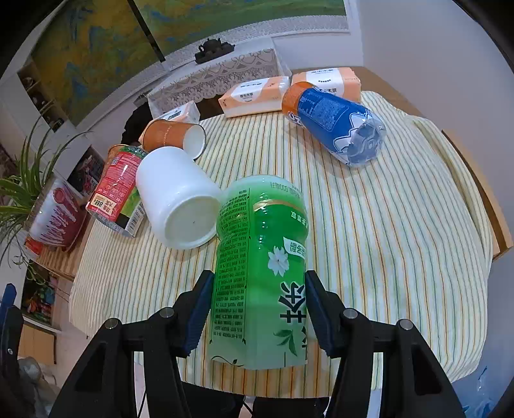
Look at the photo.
The green bottle at (259, 308) and the orange paper cup at (161, 132) are 27.3 cm apart.
From where the picture was taken, the green bottle at (259, 308) is about 9.1 cm away.
The width of the green bottle at (259, 308) is 5.1 cm.
In camera coordinates, the orange paper cup at (161, 132) has a depth of 24.6 cm.
The vector from the cloth at (400, 240) to the white cup at (181, 199) has a length of 18.7 cm.
